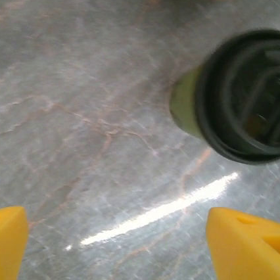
Break down the path from the hand to the coffee at (x=254, y=96) into its three gripper-frame parts.
Right by 8.4 centimetres, up by 1.8 centimetres, forward by 8.1 centimetres
